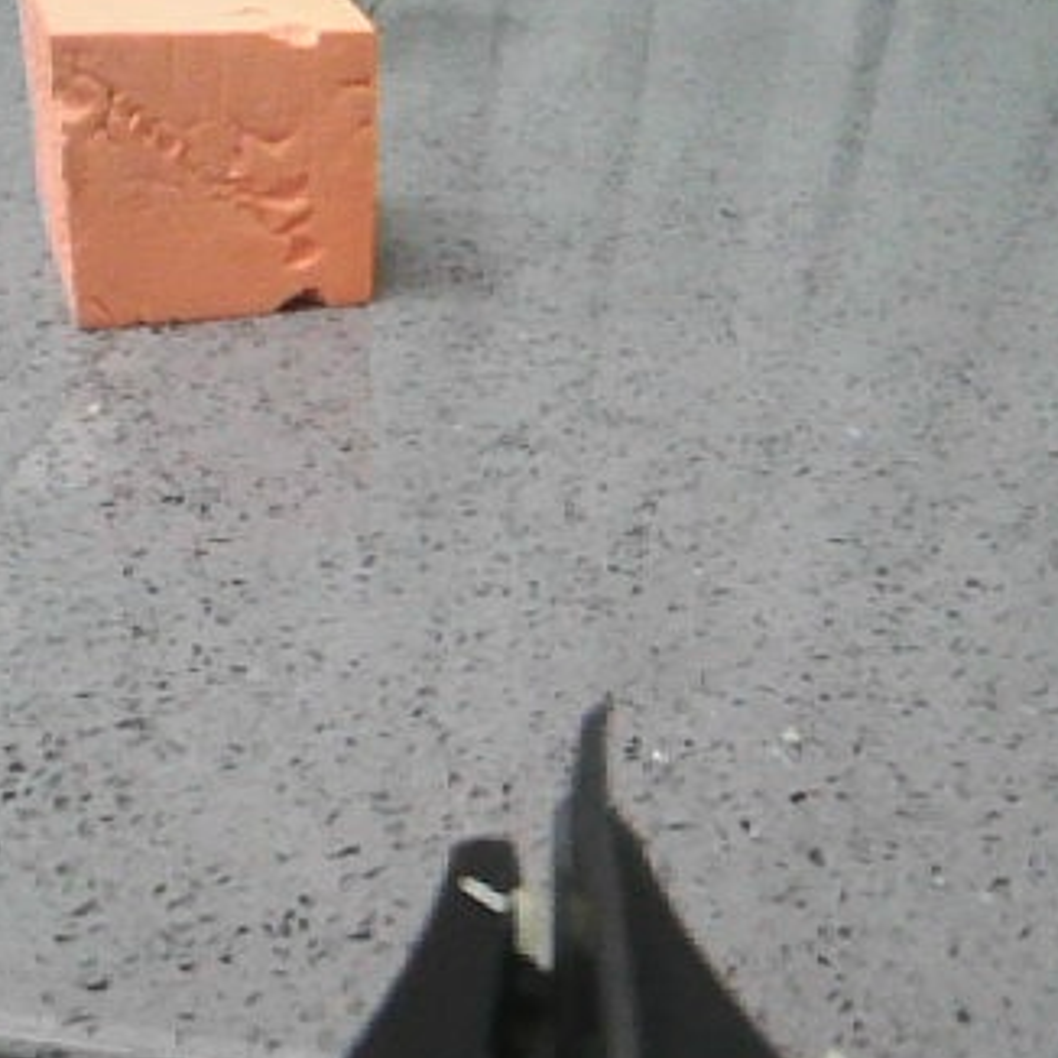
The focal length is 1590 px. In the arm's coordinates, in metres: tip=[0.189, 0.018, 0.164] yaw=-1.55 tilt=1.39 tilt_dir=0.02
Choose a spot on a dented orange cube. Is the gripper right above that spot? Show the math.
Dented orange cube: at (199, 82)
Going straight down, the gripper lands: below the picture
Error right in the picture ≈ -0.065 m
Error up in the picture ≈ 0.222 m
Picture right, in the arm's axes = (cos(yaw), sin(yaw)) = (cos(-1.55), sin(-1.55)) = (0.021, -1.000)
Picture up, in the arm's axes = (-sin(yaw), cos(yaw)) = (1.000, 0.021)
Move = error right × picture right + error up × picture up = -0.065 × (0.021, -1.000) + 0.222 × (1.000, 0.021) = (0.221, 0.070) m
Goal = tip + move = (0.189, 0.018) + (0.221, 0.070) = (0.410, 0.088) m
Distance to move = √(0.221² + 0.070²) = 0.232 m
Lined up (within 0.02 m)? 0.232 ≥ 0.02, so no
